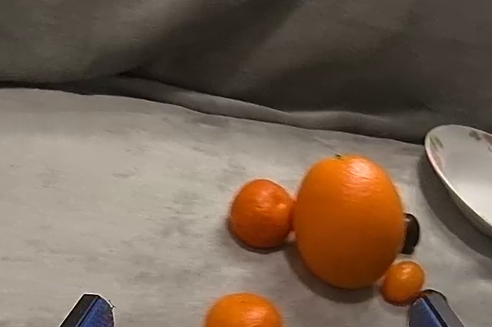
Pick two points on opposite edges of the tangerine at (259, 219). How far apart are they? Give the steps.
True size ≈ 4.2 cm
Edge pixels: (257, 249), (263, 178)
Size in pixels = √((263 - 257)² + (249 - 178)²) = 71 px
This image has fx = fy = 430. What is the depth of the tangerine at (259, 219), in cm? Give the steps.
Depth = focal length · true size / size in pixels = 430 · 4.2 / 71 = 25.4 cm
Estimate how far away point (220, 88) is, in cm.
37.7
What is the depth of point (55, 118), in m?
0.303
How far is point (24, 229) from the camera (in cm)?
21.9
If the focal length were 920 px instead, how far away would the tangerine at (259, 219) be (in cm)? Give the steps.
Depth = focal length · true size / size in pixels = 920 · 4.2 / 71 = 54.4 cm
